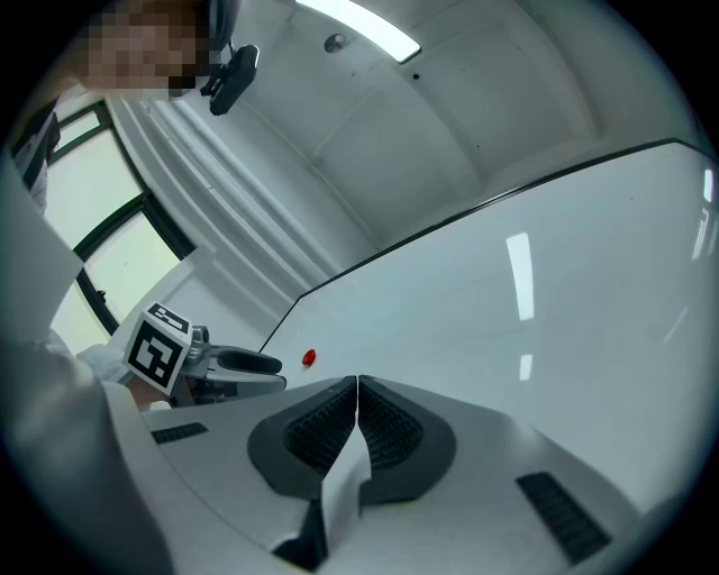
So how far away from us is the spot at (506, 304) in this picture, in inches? Roughly 4.6 inches.
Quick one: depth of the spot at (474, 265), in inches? Around 6.9 inches.
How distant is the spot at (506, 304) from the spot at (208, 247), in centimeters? The distance is about 149.2 centimeters.
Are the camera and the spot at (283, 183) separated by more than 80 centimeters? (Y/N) Y
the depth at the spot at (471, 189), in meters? Maybe 1.384 meters.
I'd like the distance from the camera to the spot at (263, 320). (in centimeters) The depth is 110.9 centimeters.
